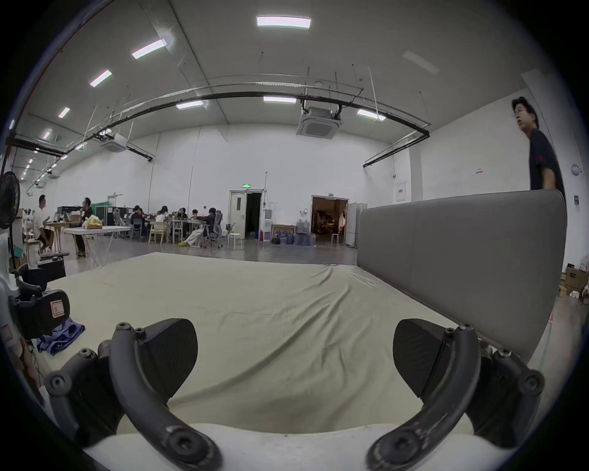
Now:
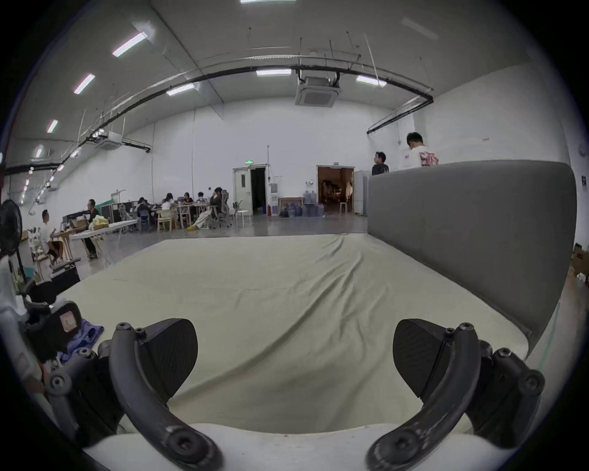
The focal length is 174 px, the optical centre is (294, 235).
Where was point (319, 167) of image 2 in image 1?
[314, 197]
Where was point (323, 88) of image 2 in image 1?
[325, 119]
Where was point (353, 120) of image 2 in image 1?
[351, 152]
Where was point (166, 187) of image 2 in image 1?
[162, 199]
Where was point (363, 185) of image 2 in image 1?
[356, 217]
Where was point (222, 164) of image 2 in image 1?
[220, 184]
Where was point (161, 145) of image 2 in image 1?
[163, 156]
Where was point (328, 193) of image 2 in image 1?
[321, 223]
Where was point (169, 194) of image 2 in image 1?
[165, 207]
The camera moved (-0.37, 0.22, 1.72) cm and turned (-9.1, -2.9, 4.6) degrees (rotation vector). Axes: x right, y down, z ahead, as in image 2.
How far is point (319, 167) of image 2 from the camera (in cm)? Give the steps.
In image 1: (314, 197)
Lens distortion: small
Corrected for the turn = (314, 197) rotated by (9.1, 2.9, -4.6) degrees = (320, 164)
Disparity in y = 164 - 167 = -3 px, too small to triangulate
Depth ≈ 706.4 cm
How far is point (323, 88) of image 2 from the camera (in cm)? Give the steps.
In image 1: (325, 119)
Lens distortion: too large to triangulate
Depth ≈ 292.6 cm
